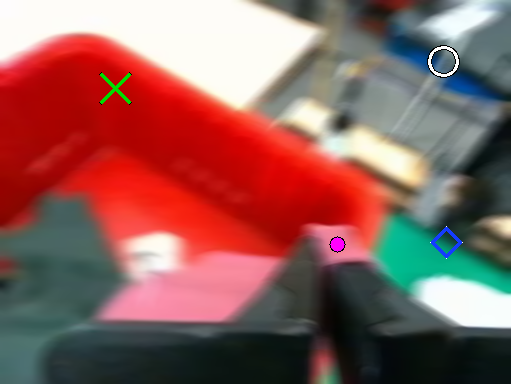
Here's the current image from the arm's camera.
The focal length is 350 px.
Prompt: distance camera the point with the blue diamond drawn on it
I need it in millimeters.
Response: 587

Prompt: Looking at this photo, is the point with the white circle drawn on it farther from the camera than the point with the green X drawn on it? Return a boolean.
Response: True

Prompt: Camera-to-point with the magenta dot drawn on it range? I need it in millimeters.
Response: 96

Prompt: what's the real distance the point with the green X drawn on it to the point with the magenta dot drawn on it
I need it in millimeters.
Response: 435

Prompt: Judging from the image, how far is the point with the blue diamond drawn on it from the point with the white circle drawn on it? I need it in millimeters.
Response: 436

